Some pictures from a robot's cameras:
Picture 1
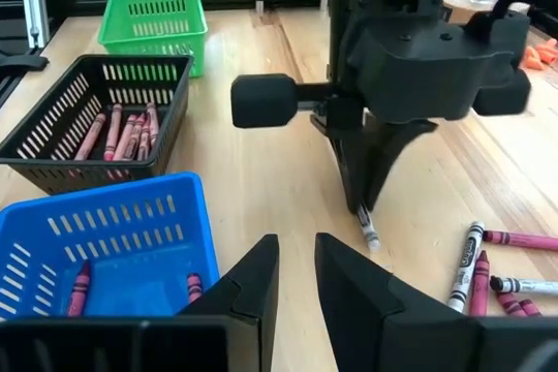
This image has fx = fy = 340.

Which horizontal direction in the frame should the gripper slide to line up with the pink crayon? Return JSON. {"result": "right"}
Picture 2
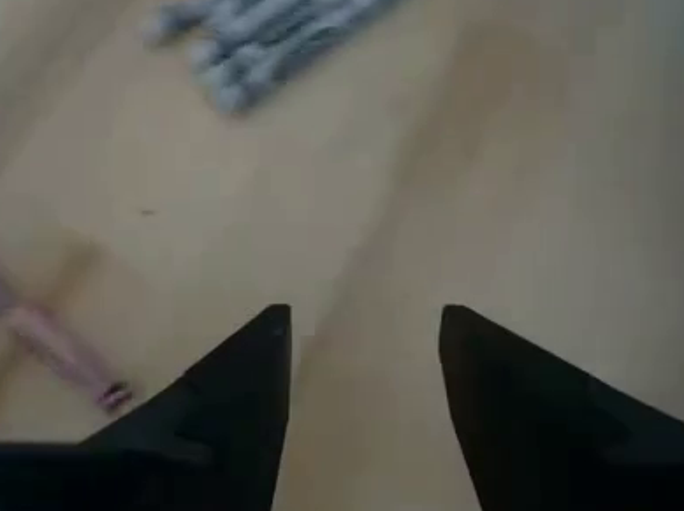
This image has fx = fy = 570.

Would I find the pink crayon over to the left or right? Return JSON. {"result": "left"}
